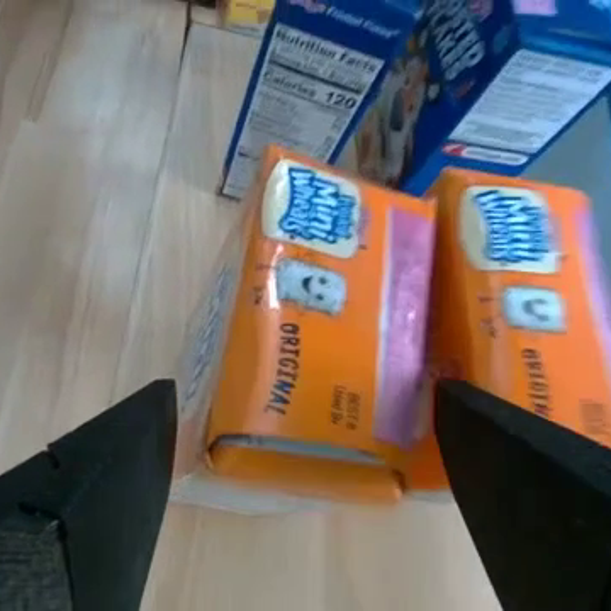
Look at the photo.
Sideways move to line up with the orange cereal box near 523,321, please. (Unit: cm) Roughly 4.5 centimetres right.
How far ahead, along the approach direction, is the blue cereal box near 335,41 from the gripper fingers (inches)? Roughly 3.6 inches ahead of the tips.
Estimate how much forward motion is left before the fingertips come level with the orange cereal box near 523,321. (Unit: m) 0.013 metres more.
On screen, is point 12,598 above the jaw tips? Nope.
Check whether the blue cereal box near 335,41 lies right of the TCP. yep
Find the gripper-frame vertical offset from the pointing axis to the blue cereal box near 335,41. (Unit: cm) Shift 7.3 centimetres up.
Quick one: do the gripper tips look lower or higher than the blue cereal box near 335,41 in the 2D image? The gripper tips are lower in the 2D image.
